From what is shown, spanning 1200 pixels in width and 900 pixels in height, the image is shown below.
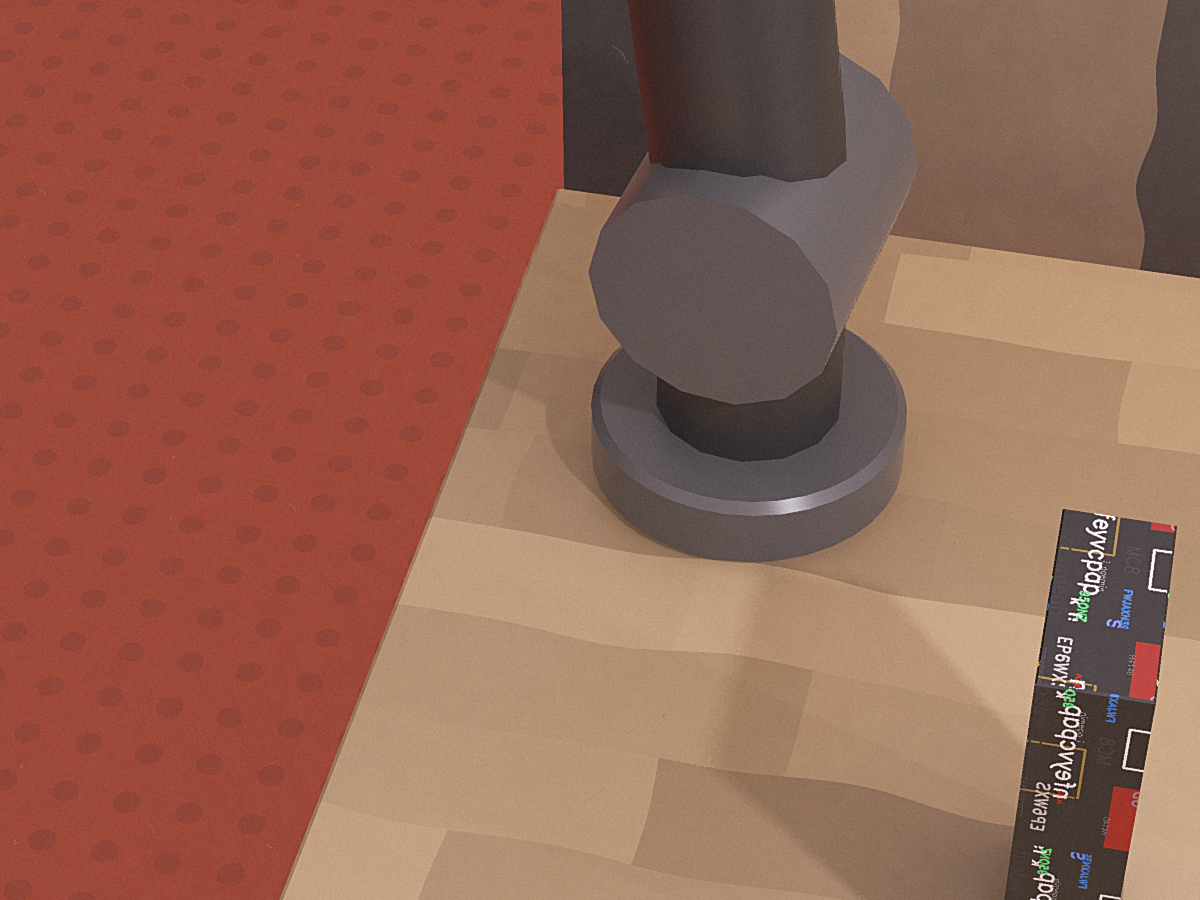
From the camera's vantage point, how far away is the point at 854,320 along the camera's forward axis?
1.377 meters

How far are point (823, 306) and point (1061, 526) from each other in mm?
174

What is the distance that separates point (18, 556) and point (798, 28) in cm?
149.8

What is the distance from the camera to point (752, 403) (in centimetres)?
123.5

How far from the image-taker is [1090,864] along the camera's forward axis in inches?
40.37

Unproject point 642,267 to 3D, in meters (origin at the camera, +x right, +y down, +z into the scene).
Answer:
(0.017, -0.072, 1.182)

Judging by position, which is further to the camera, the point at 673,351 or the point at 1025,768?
the point at 673,351

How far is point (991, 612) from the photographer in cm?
124.1

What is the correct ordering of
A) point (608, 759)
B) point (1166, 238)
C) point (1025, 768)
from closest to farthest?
point (1025, 768), point (608, 759), point (1166, 238)

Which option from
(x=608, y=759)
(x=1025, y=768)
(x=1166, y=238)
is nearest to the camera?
(x=1025, y=768)

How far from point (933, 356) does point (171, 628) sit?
47.16 inches

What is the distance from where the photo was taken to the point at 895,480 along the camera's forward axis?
1282 mm

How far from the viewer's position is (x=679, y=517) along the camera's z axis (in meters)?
1.250

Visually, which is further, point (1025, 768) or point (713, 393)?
point (713, 393)

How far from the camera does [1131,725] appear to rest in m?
0.975

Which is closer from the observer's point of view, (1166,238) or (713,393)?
(713,393)

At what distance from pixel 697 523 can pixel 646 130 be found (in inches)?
6.76

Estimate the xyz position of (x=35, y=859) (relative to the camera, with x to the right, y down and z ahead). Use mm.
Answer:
(-425, 308, 2256)

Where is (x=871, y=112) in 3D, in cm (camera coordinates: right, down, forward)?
(11.0, -13.6, 121.0)

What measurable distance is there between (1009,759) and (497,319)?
1571 millimetres

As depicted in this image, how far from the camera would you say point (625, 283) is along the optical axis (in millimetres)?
1191

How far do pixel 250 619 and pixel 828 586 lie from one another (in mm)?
1248

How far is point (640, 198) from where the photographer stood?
116.2 cm
